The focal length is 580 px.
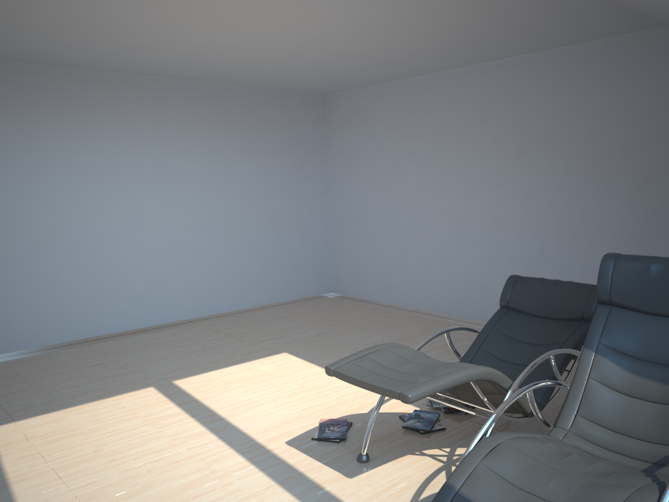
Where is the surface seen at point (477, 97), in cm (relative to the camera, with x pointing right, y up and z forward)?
(159, 171, 645)

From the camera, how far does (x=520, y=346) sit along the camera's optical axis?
3902mm

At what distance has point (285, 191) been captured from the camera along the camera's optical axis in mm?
8000

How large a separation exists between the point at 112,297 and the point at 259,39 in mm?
3349

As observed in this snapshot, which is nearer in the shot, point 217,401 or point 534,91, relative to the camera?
point 217,401

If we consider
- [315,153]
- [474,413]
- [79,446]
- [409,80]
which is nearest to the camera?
[474,413]

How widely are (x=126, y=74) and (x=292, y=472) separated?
4.94 m

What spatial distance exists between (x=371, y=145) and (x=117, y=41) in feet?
12.0

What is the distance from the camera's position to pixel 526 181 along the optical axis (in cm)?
610

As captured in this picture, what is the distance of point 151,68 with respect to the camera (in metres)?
6.23

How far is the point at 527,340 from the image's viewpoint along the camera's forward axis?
3.93 meters

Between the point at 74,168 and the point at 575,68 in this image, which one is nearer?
the point at 575,68

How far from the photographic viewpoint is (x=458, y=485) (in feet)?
7.58

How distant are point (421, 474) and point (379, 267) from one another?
4672 millimetres

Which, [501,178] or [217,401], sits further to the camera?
[501,178]

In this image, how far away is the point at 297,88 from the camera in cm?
775

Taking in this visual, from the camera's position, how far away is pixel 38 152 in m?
5.93

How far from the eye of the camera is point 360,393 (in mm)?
4619

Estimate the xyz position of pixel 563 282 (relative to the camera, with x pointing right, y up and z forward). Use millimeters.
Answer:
(1606, -218, 4064)

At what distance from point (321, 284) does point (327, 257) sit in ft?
1.34

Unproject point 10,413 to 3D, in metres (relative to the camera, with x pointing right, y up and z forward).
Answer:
(-2.46, -1.23, 4.39)

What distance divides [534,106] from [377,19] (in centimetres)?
224

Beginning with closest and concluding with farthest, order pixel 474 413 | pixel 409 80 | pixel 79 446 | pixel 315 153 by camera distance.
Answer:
1. pixel 474 413
2. pixel 79 446
3. pixel 409 80
4. pixel 315 153
